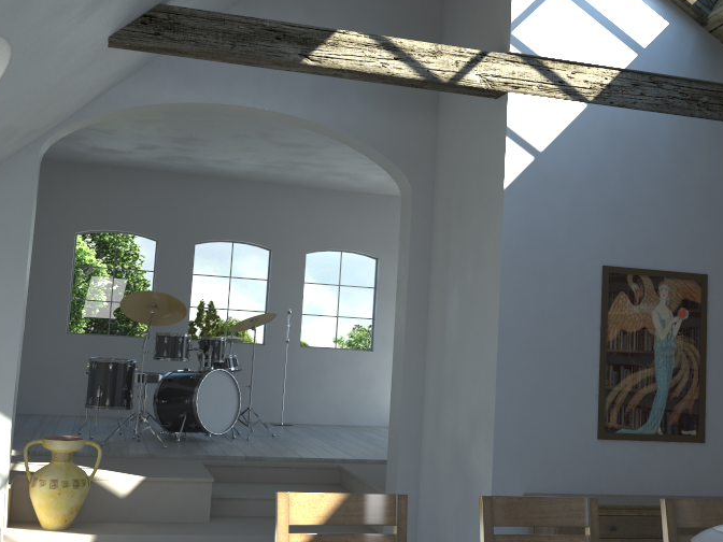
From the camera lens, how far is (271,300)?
464 inches

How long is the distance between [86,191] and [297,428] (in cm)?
373

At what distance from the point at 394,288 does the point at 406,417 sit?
5493mm

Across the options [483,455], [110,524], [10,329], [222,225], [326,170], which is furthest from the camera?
[222,225]

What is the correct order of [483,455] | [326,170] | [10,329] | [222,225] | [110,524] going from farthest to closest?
[222,225] > [326,170] > [110,524] > [10,329] > [483,455]

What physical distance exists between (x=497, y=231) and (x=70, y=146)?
20.0 feet

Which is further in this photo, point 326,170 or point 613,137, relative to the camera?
point 326,170

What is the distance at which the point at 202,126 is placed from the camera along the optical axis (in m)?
8.85

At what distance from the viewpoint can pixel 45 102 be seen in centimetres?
551

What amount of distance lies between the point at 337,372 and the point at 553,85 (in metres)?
6.73

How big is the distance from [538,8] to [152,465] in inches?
179

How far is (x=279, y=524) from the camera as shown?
3.25 metres

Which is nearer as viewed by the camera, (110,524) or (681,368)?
(681,368)

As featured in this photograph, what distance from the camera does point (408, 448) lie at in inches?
266

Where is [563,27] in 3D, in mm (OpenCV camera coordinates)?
(1254, -1515, 5867)

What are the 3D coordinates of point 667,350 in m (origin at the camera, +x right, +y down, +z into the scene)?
(1.89, 0.49, 5.92)

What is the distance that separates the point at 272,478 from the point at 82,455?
5.17 feet

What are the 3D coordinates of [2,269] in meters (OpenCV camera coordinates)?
(-2.30, -0.01, 6.13)

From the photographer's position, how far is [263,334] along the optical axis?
11.8m

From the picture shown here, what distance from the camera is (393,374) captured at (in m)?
7.01

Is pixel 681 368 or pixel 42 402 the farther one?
pixel 42 402

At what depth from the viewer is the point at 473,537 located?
576cm

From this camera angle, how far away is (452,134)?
6.65m
